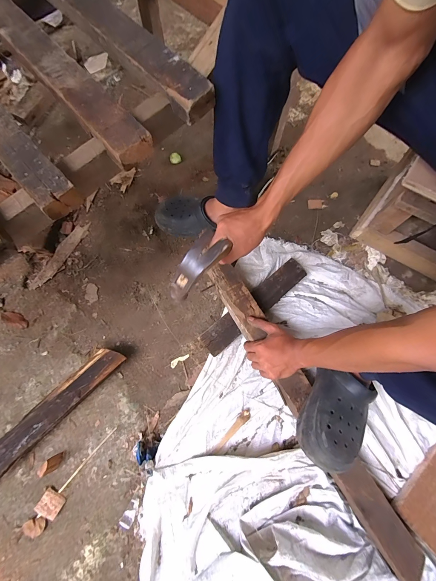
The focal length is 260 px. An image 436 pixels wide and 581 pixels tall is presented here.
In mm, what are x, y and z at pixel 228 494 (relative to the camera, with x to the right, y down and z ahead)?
(22, 413, 537)

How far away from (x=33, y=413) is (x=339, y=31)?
0.869m

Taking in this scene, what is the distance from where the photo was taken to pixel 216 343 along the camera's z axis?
2.007 feet

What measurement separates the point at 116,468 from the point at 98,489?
5.3cm

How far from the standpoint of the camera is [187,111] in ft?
1.478

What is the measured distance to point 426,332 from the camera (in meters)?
0.267

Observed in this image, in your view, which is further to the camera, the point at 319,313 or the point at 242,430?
the point at 319,313

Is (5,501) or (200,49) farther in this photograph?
(5,501)

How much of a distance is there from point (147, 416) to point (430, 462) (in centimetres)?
60.8

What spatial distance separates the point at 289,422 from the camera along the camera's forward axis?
0.577 m

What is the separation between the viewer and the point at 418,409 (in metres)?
0.359

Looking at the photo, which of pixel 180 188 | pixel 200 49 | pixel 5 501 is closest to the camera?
pixel 200 49

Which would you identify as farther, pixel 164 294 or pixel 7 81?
pixel 7 81

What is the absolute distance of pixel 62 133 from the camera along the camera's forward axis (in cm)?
87.6

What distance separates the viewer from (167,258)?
2.386 feet

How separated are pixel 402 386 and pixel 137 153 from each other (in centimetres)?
52.7

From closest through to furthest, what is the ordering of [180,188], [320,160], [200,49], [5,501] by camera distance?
[320,160] < [200,49] < [5,501] < [180,188]

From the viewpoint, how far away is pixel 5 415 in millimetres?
604

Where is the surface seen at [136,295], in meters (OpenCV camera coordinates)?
(-0.214, 0.013, 0.690)

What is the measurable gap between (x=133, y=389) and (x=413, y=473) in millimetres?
623

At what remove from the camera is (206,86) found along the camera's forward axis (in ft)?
1.473

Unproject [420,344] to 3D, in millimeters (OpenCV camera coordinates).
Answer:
(207, 56, 271)

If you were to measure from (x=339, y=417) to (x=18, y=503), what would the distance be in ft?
2.219
